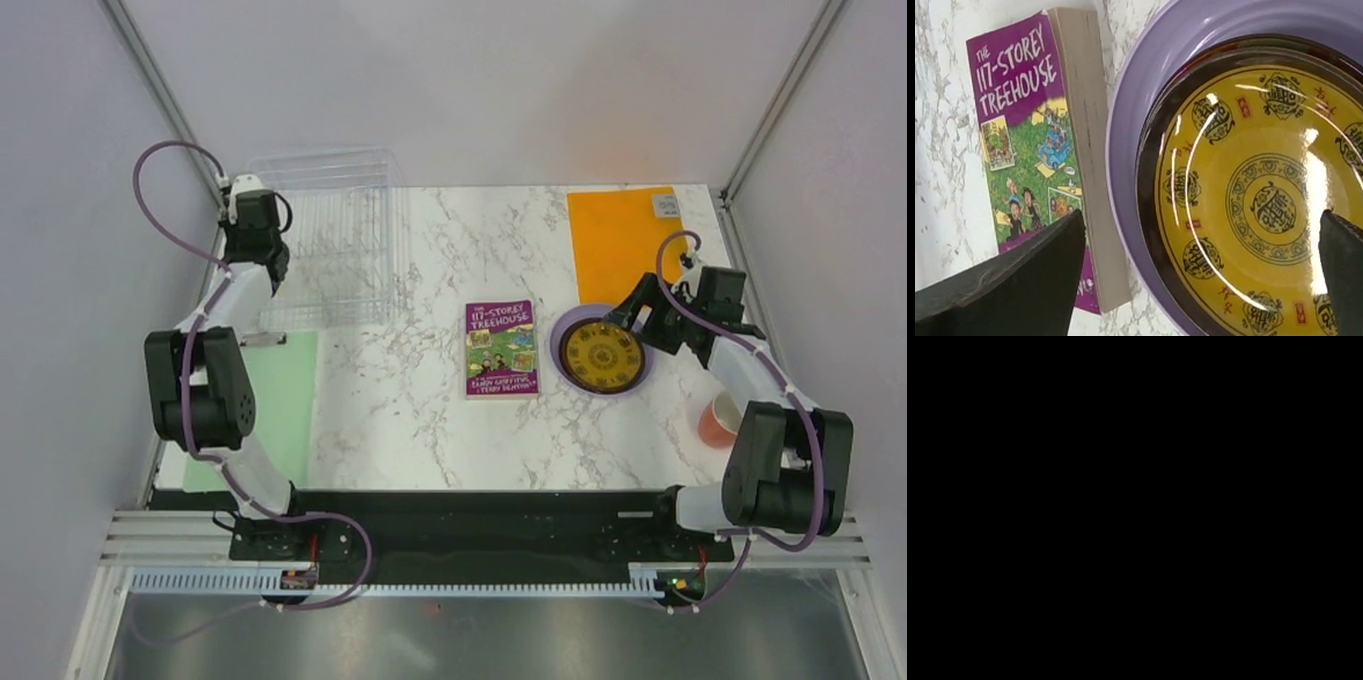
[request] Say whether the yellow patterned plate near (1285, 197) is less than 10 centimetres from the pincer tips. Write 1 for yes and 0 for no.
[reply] 1
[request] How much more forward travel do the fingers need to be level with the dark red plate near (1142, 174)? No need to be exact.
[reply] 8 centimetres ahead.
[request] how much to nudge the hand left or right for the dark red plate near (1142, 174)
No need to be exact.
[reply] Approximately 3 centimetres left.
